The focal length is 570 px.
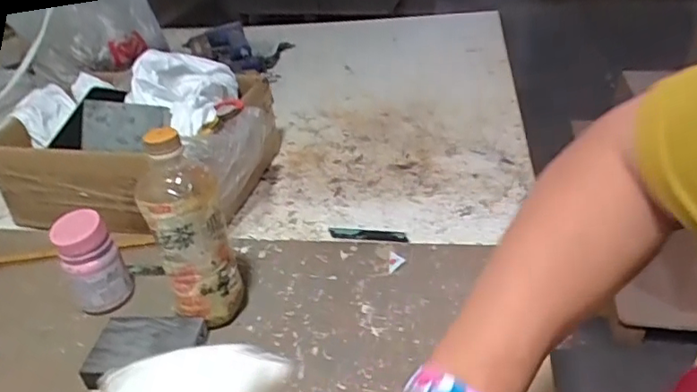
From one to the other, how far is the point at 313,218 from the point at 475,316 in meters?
0.45

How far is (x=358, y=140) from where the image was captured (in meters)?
0.93

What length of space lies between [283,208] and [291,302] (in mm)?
207

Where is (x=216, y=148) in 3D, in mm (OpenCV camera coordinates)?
(-151, -55, 650)

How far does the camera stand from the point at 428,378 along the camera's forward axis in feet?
1.02

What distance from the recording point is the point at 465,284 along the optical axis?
605 millimetres

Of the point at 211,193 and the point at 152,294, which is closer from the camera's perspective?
the point at 211,193

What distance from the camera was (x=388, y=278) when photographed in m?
0.62

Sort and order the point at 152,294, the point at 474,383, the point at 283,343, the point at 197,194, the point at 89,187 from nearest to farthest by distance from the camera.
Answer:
the point at 474,383 < the point at 197,194 < the point at 283,343 < the point at 152,294 < the point at 89,187

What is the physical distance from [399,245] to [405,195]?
0.436 ft

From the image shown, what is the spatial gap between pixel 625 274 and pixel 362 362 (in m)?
0.27

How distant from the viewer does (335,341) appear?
1.815 feet

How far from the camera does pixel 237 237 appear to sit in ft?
2.40

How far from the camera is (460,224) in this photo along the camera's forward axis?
2.356 ft

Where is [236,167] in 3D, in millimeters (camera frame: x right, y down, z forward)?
(-141, -36, 721)

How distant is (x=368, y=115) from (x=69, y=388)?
0.64 meters

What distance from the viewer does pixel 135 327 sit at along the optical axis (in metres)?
0.56

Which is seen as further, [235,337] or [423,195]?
[423,195]

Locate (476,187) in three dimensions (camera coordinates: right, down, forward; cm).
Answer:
(17.2, -1.1, 77.1)

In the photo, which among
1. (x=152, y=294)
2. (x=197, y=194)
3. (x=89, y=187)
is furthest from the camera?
(x=89, y=187)

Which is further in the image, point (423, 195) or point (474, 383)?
point (423, 195)

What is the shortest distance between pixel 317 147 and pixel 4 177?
439 millimetres

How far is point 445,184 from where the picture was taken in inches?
30.79
